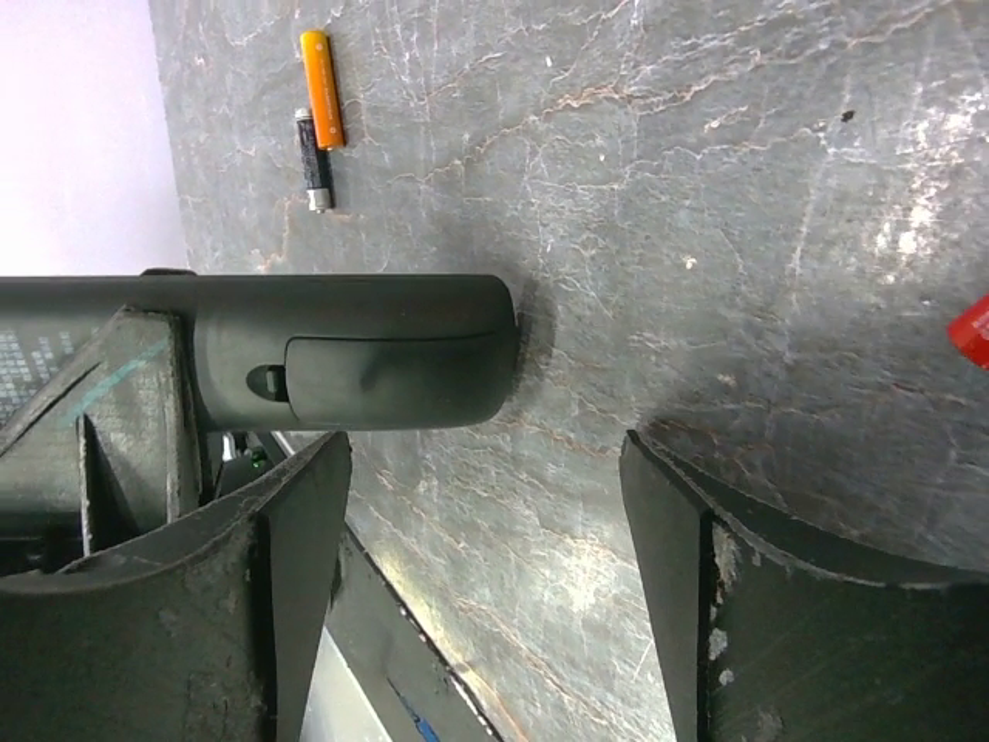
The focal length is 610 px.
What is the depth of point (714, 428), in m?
0.13
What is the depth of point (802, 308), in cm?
11.1
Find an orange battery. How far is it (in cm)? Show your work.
Position in the image: (314, 42)
Edge pixels: (313, 32), (331, 148)
Apparent size = sqrt((331 - 313)**2 + (148 - 32)**2) = 117 px
True size ~ 4.3 cm
Depth = focal length * true size / apparent size = 610 * 4.3 / 117 = 22.4 cm
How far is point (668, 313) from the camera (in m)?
0.14
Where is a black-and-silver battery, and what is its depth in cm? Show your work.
Position in the image: (317, 173)
Edge pixels: (306, 109), (323, 211)
Apparent size = sqrt((323 - 306)**2 + (211 - 109)**2) = 103 px
True size ~ 4.2 cm
Depth = focal length * true size / apparent size = 610 * 4.2 / 103 = 24.9 cm
